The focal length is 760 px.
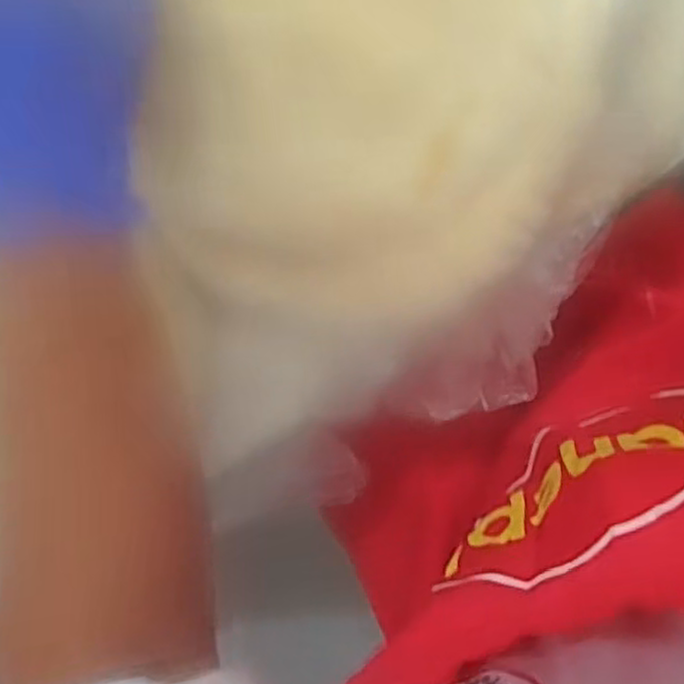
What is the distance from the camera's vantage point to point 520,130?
1.032ft

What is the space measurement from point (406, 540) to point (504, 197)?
29.7 centimetres

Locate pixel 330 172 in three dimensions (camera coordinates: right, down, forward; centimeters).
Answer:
(-0.3, -7.7, 33.8)

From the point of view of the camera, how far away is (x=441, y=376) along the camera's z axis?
0.41 metres

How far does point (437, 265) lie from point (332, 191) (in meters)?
0.06

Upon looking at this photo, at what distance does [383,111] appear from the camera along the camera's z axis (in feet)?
1.07

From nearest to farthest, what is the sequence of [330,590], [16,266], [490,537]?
[16,266] → [490,537] → [330,590]

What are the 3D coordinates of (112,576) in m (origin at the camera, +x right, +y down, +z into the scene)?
(-0.091, 0.096, 0.351)

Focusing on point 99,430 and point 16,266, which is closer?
point 16,266

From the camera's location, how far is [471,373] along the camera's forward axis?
16.52 inches

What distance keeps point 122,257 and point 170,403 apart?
0.229 feet

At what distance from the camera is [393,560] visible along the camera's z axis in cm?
55.6

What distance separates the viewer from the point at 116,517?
0.35 metres

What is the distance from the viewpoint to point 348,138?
1.088 ft

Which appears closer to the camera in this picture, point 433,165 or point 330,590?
point 433,165

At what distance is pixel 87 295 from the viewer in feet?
1.07

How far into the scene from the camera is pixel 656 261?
49.7cm

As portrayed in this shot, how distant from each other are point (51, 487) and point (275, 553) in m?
0.45

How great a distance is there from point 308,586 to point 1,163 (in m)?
0.57

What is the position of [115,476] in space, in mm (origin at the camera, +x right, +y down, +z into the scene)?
(-91, 54, 349)

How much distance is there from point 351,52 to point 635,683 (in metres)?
0.26

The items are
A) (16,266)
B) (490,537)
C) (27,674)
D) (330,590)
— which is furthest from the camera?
(330,590)
